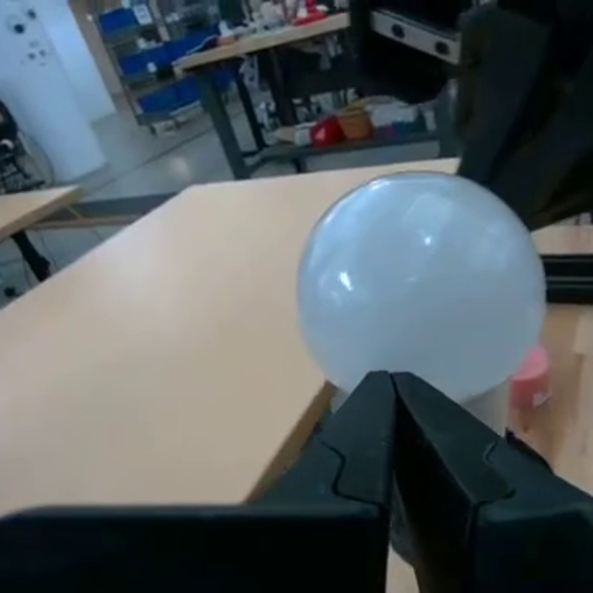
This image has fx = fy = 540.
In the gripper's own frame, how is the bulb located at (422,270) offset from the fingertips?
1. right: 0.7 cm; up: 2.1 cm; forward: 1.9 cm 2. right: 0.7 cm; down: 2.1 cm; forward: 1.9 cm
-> 1. right: 0.7 cm; up: 2.1 cm; forward: 1.9 cm
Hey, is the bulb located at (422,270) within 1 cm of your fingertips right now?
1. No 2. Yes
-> 1. No
